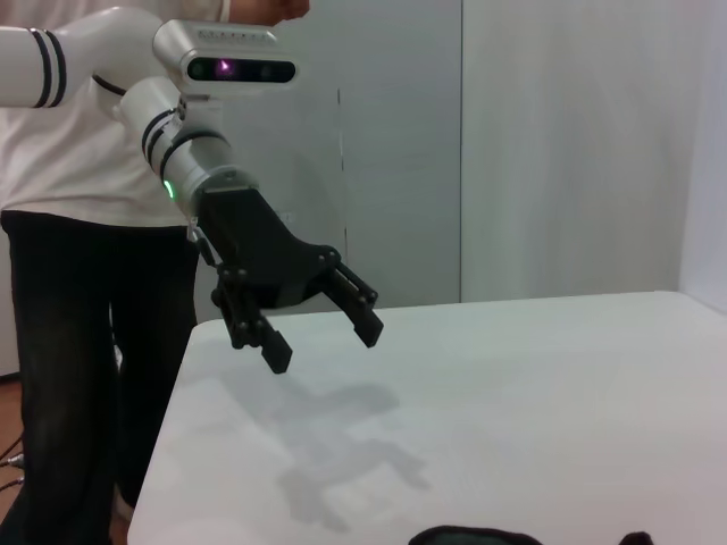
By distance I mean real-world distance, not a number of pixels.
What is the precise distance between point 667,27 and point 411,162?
904 mm

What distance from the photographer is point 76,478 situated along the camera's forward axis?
1.250m

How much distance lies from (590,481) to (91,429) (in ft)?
3.384

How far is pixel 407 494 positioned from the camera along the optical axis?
468 mm

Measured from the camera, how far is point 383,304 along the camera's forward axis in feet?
6.637

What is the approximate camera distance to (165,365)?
4.568 feet

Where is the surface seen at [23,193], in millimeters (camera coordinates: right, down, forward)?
(-533, -125, 1065)

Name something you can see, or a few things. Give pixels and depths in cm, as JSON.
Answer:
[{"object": "person", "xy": [92, 285], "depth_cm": 123.0}]

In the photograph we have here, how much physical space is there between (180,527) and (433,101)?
1.588 meters

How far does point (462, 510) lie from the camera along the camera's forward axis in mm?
452

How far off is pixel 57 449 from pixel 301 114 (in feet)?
3.346

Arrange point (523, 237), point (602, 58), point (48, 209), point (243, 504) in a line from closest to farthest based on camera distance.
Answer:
point (243, 504), point (48, 209), point (602, 58), point (523, 237)

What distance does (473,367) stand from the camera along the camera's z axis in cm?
65.0

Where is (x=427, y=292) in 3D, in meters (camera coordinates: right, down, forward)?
(0.168, 0.052, 2.041)

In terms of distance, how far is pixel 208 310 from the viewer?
6.276ft

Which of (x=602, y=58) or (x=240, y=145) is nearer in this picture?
(x=602, y=58)

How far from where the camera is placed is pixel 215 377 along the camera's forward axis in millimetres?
631

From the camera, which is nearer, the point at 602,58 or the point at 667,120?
the point at 667,120
